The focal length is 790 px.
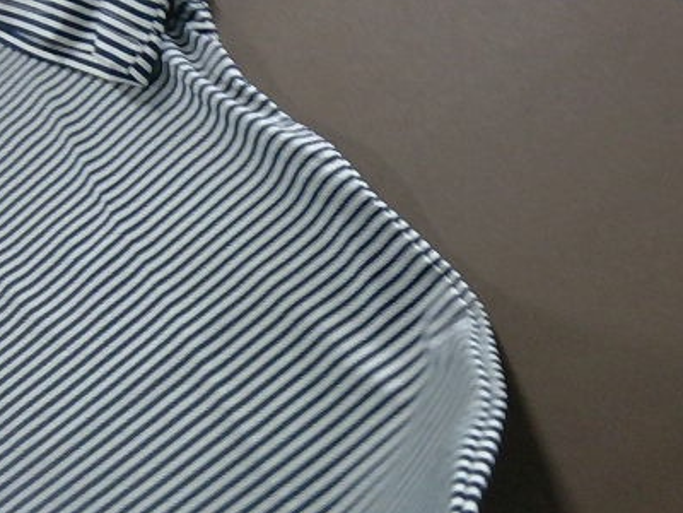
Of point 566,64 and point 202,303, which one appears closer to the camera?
point 566,64

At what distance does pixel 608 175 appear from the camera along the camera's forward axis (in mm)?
308

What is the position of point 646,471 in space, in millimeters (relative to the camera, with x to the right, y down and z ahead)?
(112, 79, 283)

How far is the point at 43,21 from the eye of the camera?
0.421 meters

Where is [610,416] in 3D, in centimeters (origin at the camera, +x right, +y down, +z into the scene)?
(10.1, 6.0, 29.1)

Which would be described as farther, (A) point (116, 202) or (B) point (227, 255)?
(A) point (116, 202)

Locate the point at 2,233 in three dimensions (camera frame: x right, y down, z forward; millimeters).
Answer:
(-166, -12, 406)

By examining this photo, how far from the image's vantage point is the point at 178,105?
38.2cm

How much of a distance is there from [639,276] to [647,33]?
10.1 centimetres

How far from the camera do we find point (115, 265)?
376 millimetres

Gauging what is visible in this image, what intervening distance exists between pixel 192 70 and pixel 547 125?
17.0 cm

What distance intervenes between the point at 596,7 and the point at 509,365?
0.506 feet

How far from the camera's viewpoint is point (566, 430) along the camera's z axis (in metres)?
0.297

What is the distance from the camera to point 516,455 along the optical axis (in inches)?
11.88

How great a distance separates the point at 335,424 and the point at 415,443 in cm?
3.8

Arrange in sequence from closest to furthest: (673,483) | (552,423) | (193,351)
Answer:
(673,483) < (552,423) < (193,351)

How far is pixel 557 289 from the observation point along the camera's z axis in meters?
0.308

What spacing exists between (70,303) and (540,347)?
21.7cm

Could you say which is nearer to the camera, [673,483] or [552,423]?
[673,483]

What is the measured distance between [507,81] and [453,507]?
0.187 m

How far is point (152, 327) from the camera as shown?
0.362m

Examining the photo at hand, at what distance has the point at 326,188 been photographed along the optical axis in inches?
13.22

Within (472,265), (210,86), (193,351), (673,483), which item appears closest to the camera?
(673,483)
